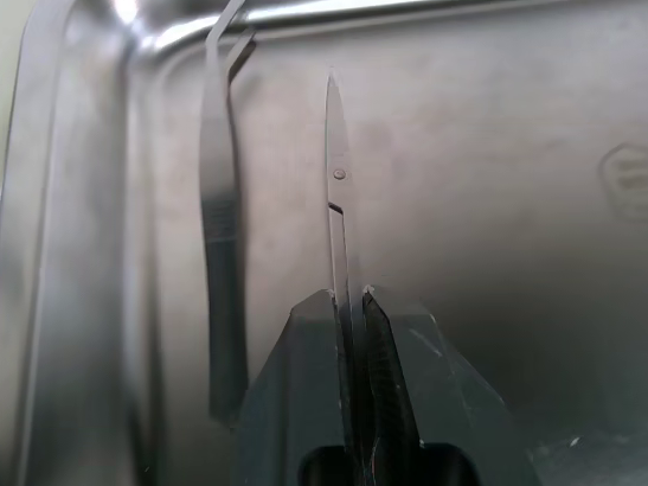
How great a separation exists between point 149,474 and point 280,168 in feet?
0.255

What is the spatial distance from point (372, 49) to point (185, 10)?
0.057 m

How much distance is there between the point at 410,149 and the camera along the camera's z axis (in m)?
0.128

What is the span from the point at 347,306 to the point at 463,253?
3.5 cm

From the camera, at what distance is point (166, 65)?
13.5cm

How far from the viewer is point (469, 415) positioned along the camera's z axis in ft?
0.203

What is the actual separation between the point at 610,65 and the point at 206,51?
119mm

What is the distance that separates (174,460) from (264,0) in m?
0.127

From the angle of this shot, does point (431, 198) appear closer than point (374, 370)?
No

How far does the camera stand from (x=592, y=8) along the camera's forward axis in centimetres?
14.6

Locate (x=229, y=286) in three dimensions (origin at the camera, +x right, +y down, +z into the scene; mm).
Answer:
(-22, 10, 109)

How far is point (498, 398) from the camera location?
66 millimetres

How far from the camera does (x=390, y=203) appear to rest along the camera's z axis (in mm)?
120

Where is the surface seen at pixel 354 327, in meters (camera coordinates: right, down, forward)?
(0.006, 0.017, 0.092)

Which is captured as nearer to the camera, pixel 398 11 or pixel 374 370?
pixel 374 370

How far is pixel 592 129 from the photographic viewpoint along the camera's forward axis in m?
0.132

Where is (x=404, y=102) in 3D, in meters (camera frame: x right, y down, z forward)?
(0.023, -0.040, 0.135)

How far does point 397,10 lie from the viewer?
0.477ft

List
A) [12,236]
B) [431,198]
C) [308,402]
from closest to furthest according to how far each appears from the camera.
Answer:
[308,402]
[12,236]
[431,198]

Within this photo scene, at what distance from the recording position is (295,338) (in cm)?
7.3

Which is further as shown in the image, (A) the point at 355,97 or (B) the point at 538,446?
(A) the point at 355,97

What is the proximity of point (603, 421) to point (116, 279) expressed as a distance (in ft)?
0.364

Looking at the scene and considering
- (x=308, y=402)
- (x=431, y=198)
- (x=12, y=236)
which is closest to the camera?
(x=308, y=402)
